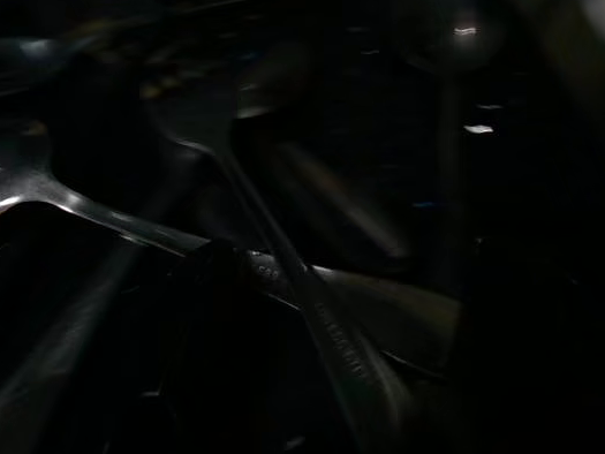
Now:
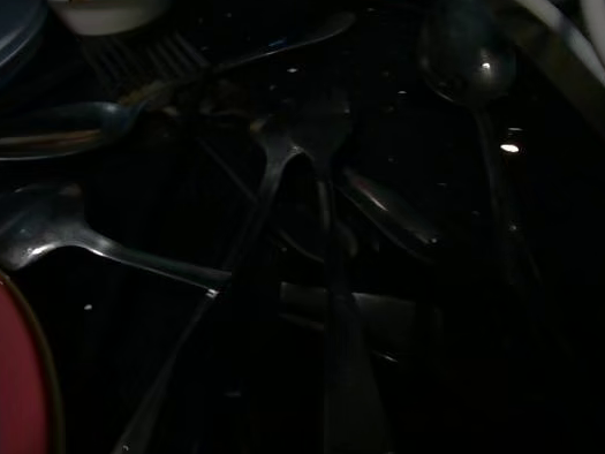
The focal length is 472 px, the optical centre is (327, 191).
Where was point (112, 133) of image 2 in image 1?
[38, 76]
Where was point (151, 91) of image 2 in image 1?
[92, 31]
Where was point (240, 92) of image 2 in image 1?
[187, 39]
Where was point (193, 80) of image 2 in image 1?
[140, 21]
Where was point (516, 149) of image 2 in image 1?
[489, 129]
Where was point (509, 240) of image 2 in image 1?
[455, 242]
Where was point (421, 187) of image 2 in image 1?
[365, 168]
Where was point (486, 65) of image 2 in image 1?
[470, 28]
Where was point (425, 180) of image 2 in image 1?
[373, 160]
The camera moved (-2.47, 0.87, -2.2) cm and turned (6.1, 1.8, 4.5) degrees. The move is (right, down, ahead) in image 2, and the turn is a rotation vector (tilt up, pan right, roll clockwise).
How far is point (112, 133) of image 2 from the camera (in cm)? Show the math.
In image 1: (38, 76)
Lens distortion: small
With the camera's turn undone = (38, 76) rotated by (-6.1, -1.8, -4.5) degrees = (16, 150)
Parallax in x = 16 - 112 = -96 px
Pixels from centre = 16 - 327 = -311 px
Depth = (focal length × move right - pixels from centre × move ahead) / parallax = (472 × (-2.47) - (-311) × (-2.2)) / (-96) = (-1165.84 - 684.2) / (-96) = -1850.04 / (-96) = 19.3 cm
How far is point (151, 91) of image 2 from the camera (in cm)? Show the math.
In image 1: (92, 31)
Lens distortion: small
With the camera's turn undone = (92, 31) rotated by (-6.1, -1.8, -4.5) degrees = (70, 102)
Parallax in x = 70 - 151 = -81 px
Pixels from centre = 70 - 327 = -257 px
Depth = (focal length × move right - pixels from centre × move ahead) / parallax = (472 × (-2.47) - (-257) × (-2.2)) / (-81) = (-1165.84 - 565.4) / (-81) = -1731.24 / (-81) = 21.4 cm
